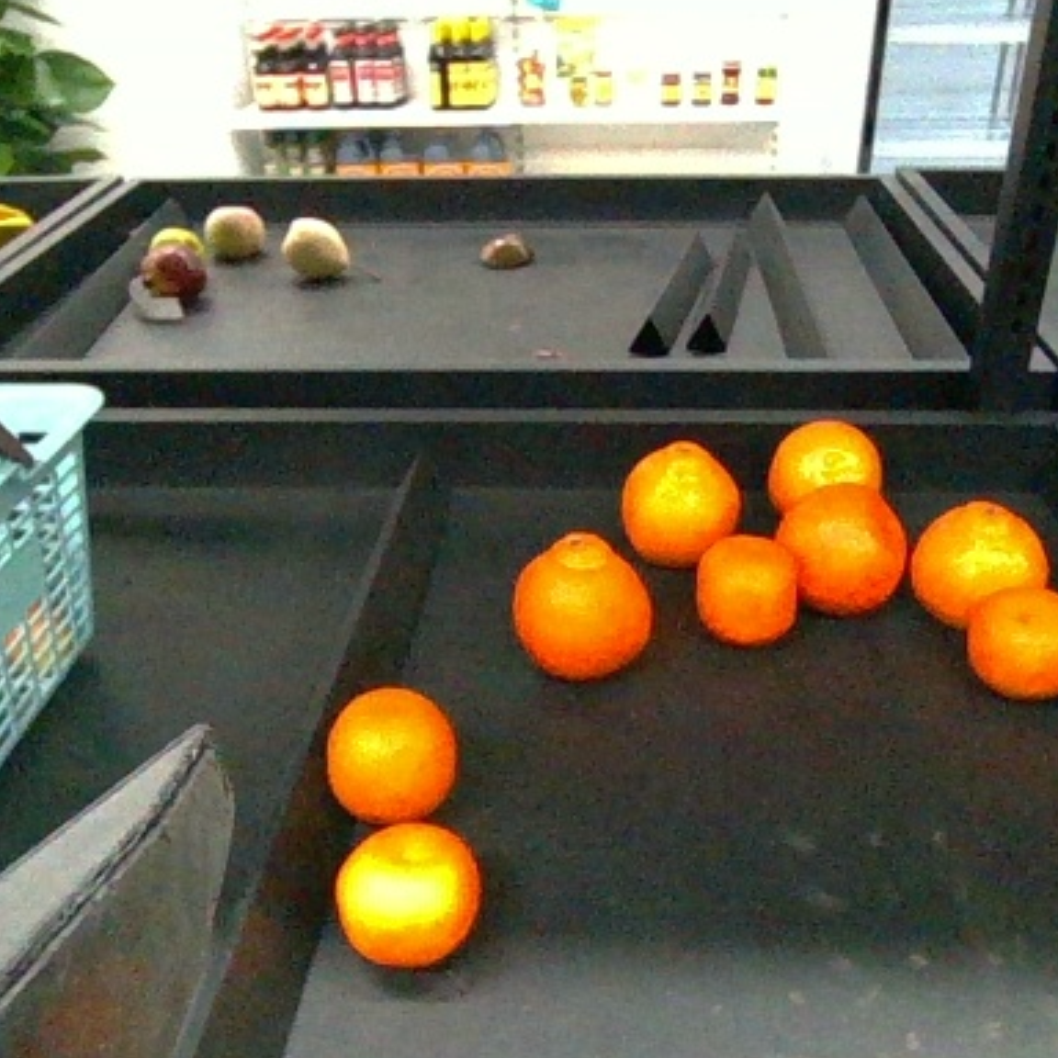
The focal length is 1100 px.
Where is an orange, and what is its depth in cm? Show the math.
Pixel: (582, 610)
Edges: (539, 555), (624, 667)
Size in the image = sqrt((624 - 539)^2 + (667 - 555)^2) = 141 px
True size ≈ 9.7 cm
Depth = focal length * true size / size in the image = 1100 * 9.7 / 141 = 75.7 cm
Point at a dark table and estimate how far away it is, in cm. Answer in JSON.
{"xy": [789, 940], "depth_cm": 58.9}
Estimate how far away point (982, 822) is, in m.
0.653
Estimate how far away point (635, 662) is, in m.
0.789
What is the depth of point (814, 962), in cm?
57.7
